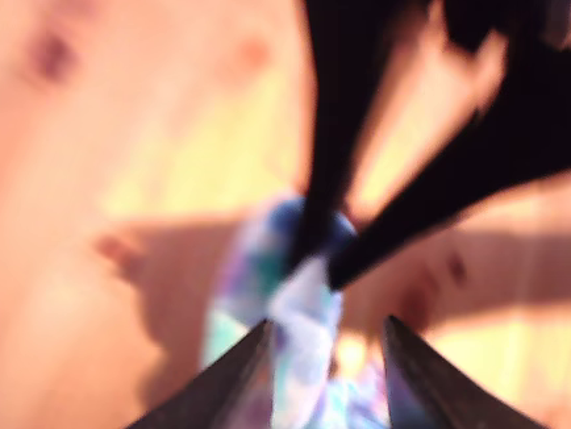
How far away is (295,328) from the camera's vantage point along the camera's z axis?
153mm

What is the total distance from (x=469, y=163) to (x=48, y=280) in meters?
0.310

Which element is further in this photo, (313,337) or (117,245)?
(117,245)

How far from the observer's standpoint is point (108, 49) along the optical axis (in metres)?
0.427

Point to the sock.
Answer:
(305, 304)

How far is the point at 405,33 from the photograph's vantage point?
0.406ft

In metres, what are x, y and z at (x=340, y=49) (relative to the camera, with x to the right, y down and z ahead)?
(0.012, -0.035, 0.126)

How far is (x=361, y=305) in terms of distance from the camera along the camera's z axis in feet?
1.225

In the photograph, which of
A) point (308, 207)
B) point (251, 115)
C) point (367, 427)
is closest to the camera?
point (308, 207)

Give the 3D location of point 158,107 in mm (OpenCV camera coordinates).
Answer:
(-87, -74, 414)

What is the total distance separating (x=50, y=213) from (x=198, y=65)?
5.61 inches

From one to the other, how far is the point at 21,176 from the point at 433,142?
27.5 centimetres

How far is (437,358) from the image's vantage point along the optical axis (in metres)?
0.108

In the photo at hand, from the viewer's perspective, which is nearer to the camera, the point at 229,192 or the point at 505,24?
the point at 505,24

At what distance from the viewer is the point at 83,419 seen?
0.347 m

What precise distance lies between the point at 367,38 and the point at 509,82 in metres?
0.031

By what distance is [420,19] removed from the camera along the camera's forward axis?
12.5 centimetres

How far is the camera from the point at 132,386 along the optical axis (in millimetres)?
353
